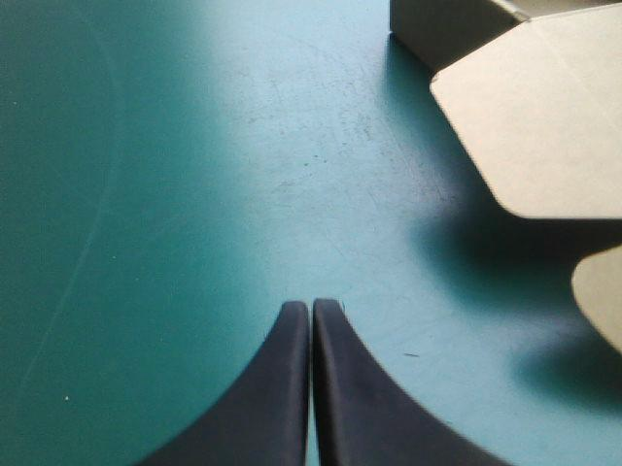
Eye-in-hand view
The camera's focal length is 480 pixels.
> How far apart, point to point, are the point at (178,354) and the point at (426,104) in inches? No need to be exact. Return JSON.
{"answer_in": 13}
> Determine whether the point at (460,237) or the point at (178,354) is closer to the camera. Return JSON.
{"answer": "point at (178,354)"}
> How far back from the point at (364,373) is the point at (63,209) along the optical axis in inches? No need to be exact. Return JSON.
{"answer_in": 12}
